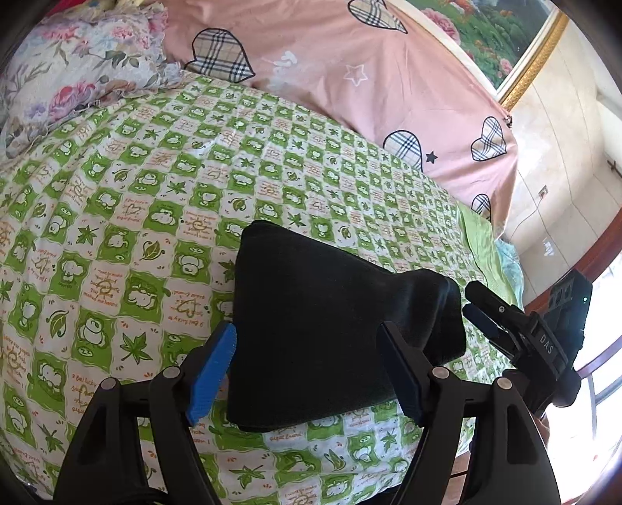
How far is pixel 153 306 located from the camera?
16.6cm

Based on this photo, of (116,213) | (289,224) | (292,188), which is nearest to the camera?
(116,213)

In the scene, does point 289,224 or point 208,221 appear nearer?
point 208,221

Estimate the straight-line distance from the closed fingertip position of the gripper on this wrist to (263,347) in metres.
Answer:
0.036

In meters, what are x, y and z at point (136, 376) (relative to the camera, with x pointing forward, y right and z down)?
(0.126, -0.123, 0.084)

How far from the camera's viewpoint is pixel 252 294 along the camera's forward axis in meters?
0.165

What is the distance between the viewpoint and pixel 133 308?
0.155 m

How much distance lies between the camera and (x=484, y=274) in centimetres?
57.0

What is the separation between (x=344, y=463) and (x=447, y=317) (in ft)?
0.589

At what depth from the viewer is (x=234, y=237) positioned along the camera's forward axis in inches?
9.94

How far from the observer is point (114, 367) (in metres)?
0.120

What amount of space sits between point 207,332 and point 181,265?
68mm

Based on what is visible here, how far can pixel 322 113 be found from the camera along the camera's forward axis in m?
0.500

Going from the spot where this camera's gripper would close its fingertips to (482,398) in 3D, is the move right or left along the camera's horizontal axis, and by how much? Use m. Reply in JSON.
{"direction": "right", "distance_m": 0.062}

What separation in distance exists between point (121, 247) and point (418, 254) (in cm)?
48.0

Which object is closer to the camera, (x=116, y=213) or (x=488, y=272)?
(x=116, y=213)

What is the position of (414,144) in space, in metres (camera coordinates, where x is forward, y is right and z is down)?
(0.598, 0.323, -0.345)

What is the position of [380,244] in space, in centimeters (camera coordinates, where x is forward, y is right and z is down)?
(40.4, 13.0, -2.9)

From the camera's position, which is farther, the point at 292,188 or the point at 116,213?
the point at 292,188

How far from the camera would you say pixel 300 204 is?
346 millimetres

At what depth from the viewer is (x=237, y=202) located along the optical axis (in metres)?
0.286

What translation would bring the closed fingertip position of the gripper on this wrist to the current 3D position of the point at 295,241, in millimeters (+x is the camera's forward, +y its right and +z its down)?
(63, -8, -50)

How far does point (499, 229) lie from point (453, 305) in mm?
886

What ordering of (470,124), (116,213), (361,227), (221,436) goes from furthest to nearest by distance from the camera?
(470,124) > (361,227) > (116,213) > (221,436)

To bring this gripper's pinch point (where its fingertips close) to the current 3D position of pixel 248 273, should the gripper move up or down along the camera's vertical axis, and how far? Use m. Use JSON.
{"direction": "up", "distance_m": 0.026}

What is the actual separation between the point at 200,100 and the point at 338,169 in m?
0.314

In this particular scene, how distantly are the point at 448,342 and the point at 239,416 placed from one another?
21.4 centimetres
